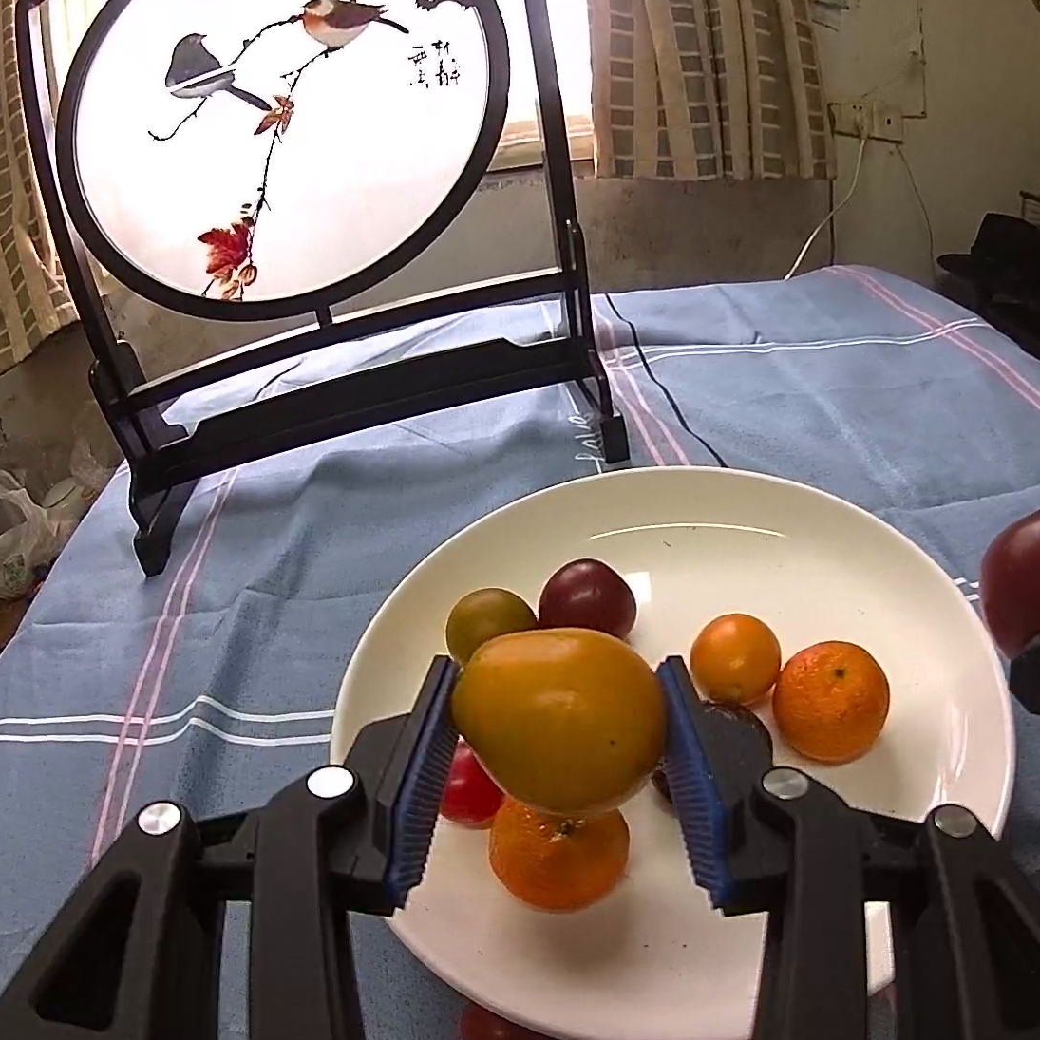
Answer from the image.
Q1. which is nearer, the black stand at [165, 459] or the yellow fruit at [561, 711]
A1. yellow fruit

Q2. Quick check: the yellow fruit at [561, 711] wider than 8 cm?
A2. Nope.

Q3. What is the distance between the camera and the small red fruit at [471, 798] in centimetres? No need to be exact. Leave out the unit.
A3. 18

